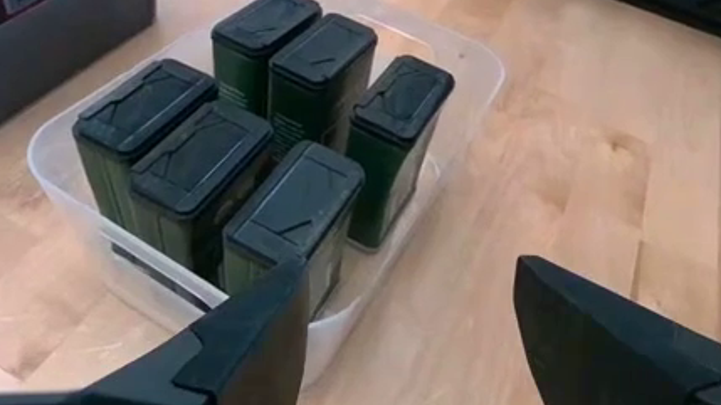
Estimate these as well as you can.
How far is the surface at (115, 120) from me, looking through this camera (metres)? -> 0.206 metres
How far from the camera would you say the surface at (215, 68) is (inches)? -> 10.5 inches
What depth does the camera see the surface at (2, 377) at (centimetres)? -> 22.2 centimetres
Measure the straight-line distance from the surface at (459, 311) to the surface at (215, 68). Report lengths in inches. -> 6.8 inches
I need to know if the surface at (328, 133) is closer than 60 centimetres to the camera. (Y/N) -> Y
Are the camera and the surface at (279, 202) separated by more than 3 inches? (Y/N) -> Y
